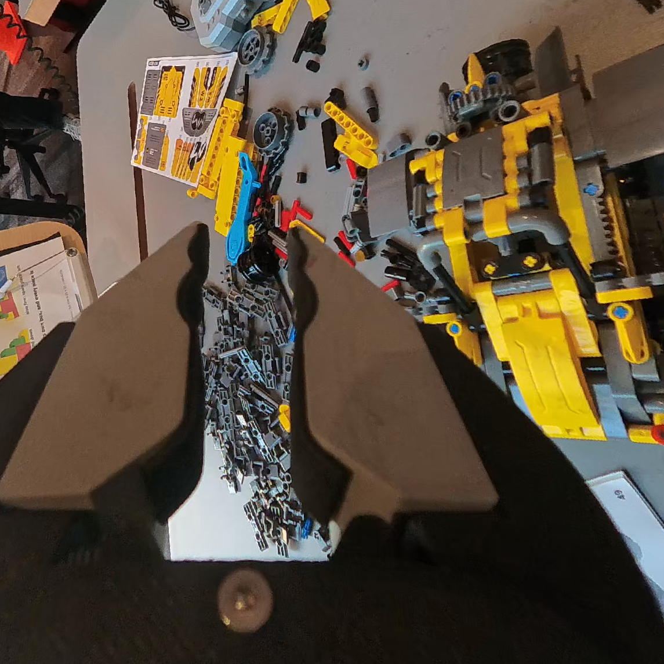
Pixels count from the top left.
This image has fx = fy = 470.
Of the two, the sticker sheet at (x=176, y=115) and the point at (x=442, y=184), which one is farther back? I think the sticker sheet at (x=176, y=115).
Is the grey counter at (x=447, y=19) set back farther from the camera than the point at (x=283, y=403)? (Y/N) N.
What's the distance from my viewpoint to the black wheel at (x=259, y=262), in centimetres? That's 36.3 cm.
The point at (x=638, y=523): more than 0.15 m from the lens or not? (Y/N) Y.
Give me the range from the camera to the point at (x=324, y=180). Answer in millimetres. Looks like 347 mm.
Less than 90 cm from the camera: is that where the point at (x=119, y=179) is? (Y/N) Y.
